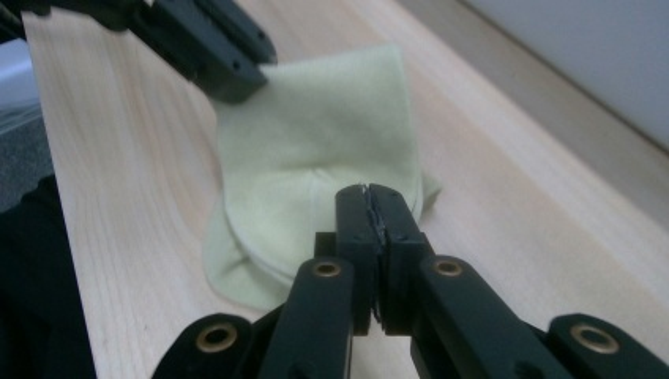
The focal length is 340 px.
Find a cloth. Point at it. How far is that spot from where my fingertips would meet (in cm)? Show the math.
Where the fingertips would meet: pixel (361, 209), depth ≈ 11.2 cm
Cloth: pixel (316, 138), depth ≈ 11.5 cm
Ahead = object depth − fingertip depth = 11.5 − 11.2 = 0.3 cm
Right of the fingertips ≈ -1.5 cm
Down from the fingertips ≈ -2.4 cm
Total distance = √(ahead² + right² + down²) = √(0.3² + (-1.5)² + (-2.4)²) = 2.8 cm
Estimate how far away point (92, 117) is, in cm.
18.9
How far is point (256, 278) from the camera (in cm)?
12.2
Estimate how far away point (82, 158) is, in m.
0.176
